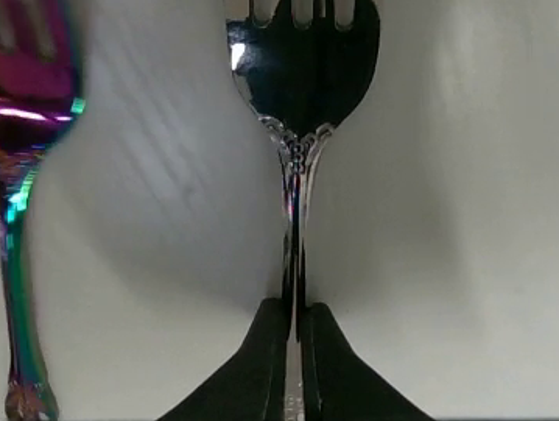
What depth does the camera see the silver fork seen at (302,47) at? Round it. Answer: Roughly 0.11 meters from the viewpoint.
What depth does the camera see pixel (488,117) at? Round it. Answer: Roughly 0.12 meters from the viewpoint.
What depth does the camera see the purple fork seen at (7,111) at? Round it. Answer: Roughly 0.12 meters from the viewpoint.
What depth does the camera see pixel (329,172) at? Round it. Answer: Roughly 0.13 meters from the viewpoint.
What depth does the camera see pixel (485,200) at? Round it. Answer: Roughly 0.13 meters from the viewpoint.
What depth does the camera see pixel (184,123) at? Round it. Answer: Roughly 0.12 meters from the viewpoint.
